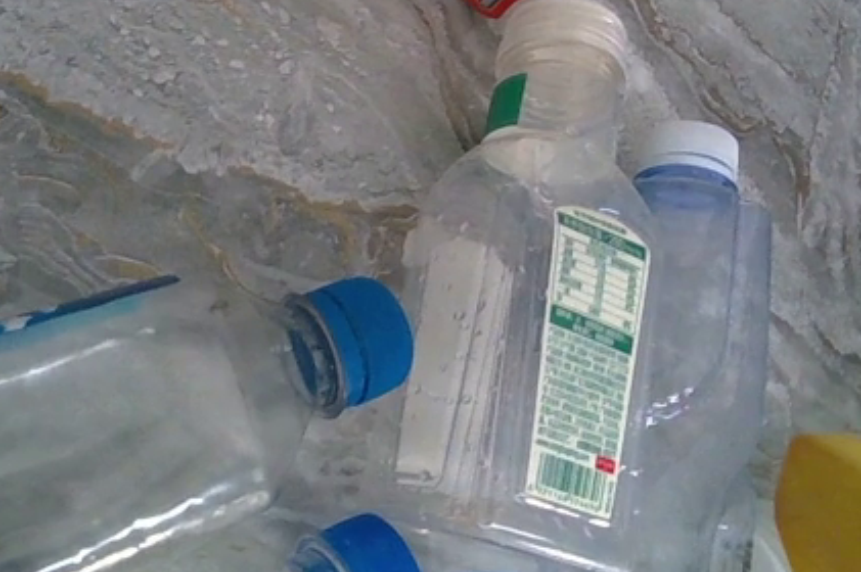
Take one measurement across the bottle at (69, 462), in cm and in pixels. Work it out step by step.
Actual span ≈ 5.0 cm
Endpoints: (21, 319), (105, 569)
Span in the image = √((105 - 21)² + (569 - 319)²) = 264 px
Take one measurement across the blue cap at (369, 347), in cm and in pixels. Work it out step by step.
Actual span ≈ 2.9 cm
Endpoints: (339, 280), (388, 390)
Span in the image = √((388 - 339)² + (390 - 280)²) = 120 px
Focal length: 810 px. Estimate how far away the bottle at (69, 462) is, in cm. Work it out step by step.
Depth = focal length · actual span / span in the image = 810 · 5.0 / 264 = 15.3 cm
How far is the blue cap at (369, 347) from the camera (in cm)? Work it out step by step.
Depth = focal length · actual span / span in the image = 810 · 2.9 / 120 = 19.6 cm
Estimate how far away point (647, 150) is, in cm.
27.5
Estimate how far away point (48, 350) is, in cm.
14.9
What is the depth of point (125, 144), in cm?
21.7
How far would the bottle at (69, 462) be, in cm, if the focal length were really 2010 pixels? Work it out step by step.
Depth = focal length · actual span / span in the image = 2010 · 5.0 / 264 = 38.1 cm
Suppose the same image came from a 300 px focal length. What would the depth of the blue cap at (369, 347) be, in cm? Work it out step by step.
Depth = focal length · actual span / span in the image = 300 · 2.9 / 120 = 7.2 cm
